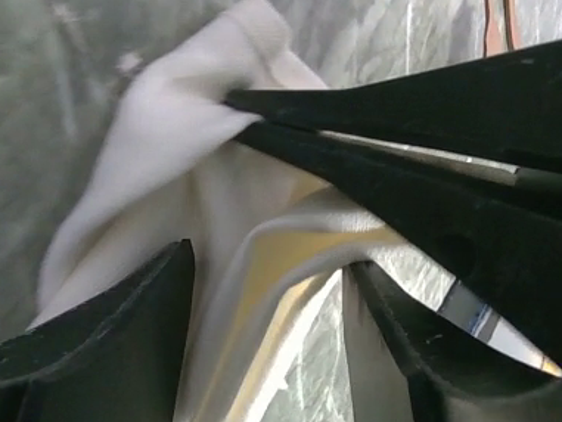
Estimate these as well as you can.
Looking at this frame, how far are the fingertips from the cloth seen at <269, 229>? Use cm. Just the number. 1.6
